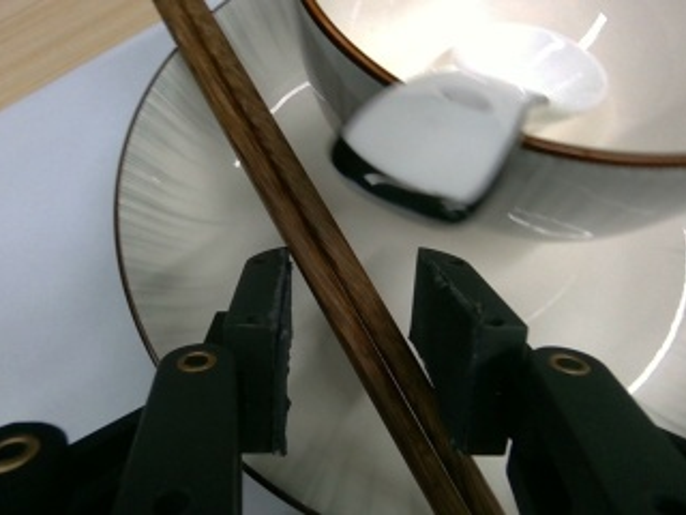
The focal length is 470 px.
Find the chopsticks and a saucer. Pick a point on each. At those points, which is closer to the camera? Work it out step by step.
Chopsticks: at (309, 230), depth ≈ 9.4 cm
Saucer: at (181, 194), depth ≈ 13.2 cm
Depths: 9.4 < 13.2
Closer to the camera: chopsticks
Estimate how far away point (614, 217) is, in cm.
8.6
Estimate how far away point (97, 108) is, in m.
0.17
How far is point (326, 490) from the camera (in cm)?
9.6
